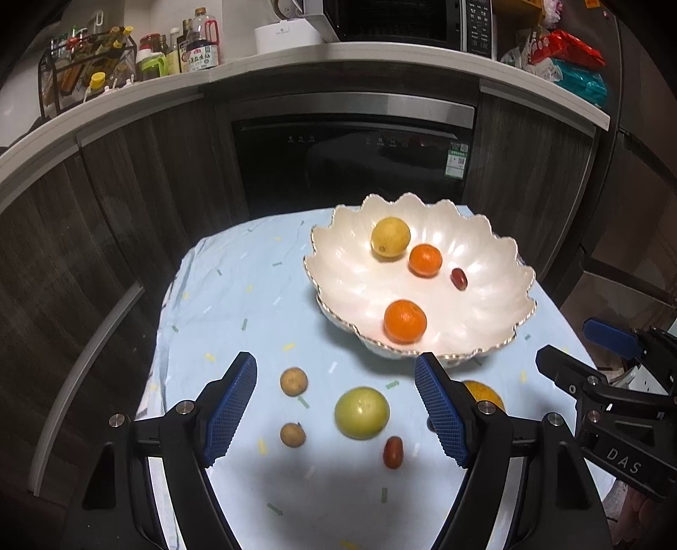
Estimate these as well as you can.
closest between the point at x=251, y=405 and the point at x=353, y=299: The point at x=251, y=405.
depth at the point at x=316, y=462: 18.9cm.
shallower of the point at x=304, y=112 and the point at x=513, y=327: The point at x=513, y=327.
nearest to cam (the point at x=344, y=150|the point at x=425, y=435): The point at x=425, y=435.
